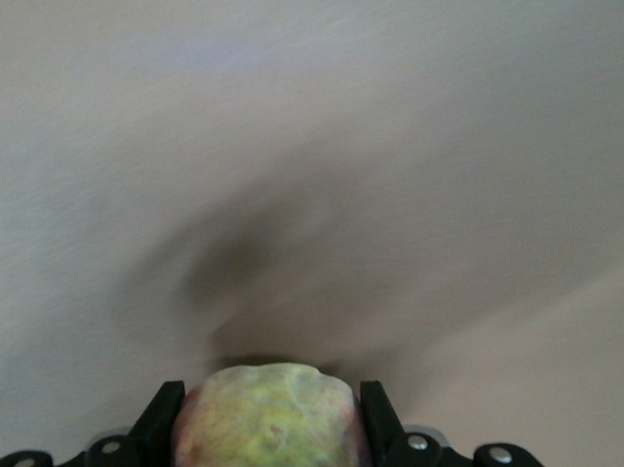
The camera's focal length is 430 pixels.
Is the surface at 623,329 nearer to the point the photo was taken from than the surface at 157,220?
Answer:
no
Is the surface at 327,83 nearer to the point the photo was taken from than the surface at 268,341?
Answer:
yes
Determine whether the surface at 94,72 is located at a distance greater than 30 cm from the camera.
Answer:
no
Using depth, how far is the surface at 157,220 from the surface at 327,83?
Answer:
Somewhere around 7.3 cm.
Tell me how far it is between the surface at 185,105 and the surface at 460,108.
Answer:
It comes to 9.0 cm.
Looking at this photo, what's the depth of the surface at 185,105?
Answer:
Estimated at 13.4 cm.
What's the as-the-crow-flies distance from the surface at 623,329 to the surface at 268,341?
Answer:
approx 15.0 cm
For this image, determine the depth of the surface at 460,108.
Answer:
I'd estimate 14.4 cm.
